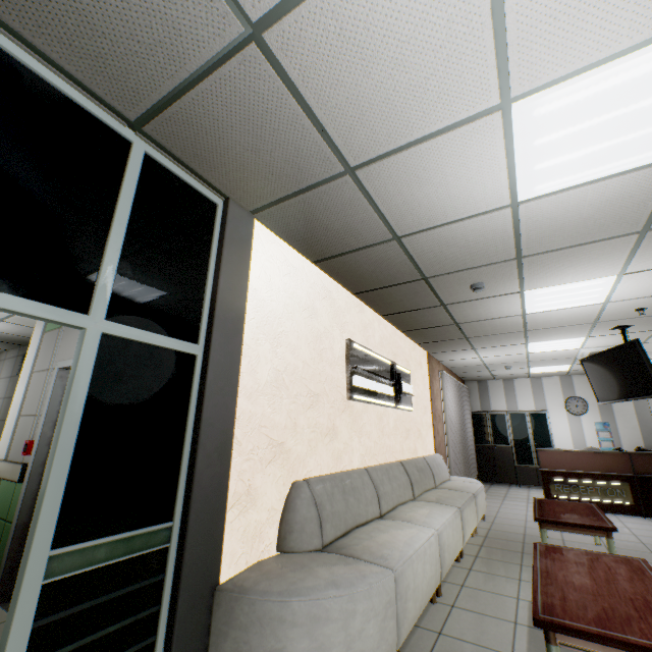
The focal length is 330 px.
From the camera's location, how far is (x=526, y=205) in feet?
8.79

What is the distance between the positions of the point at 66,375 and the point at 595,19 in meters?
4.93

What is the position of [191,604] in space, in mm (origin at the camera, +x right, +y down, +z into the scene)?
(-779, 1608, 1881)

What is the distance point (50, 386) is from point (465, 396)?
1030 cm

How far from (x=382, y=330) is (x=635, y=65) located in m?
3.97

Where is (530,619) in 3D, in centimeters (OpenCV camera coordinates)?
(174, 250, 277)

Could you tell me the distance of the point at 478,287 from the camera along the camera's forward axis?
4.07 metres

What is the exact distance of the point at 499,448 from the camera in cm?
1021

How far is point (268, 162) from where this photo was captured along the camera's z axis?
2.29m

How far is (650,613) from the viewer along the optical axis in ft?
6.14

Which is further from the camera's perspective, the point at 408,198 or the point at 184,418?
the point at 408,198

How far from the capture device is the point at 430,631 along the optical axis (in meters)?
2.59

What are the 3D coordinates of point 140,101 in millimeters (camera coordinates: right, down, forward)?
(-1073, -1297, 1882)

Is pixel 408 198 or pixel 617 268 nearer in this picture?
pixel 408 198

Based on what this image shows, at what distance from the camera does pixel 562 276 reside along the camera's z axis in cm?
387

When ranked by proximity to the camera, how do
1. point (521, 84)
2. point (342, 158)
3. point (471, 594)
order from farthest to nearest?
point (471, 594)
point (342, 158)
point (521, 84)

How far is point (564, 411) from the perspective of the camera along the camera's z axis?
10070 millimetres

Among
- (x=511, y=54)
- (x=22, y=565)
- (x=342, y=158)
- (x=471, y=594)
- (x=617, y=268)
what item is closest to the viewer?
(x=22, y=565)

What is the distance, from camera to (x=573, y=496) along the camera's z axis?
6910 millimetres

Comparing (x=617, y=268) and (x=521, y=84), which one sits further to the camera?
(x=617, y=268)

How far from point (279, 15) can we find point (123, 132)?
1.20 meters

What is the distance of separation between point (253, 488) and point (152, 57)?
273 centimetres

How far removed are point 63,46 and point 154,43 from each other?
1.51ft
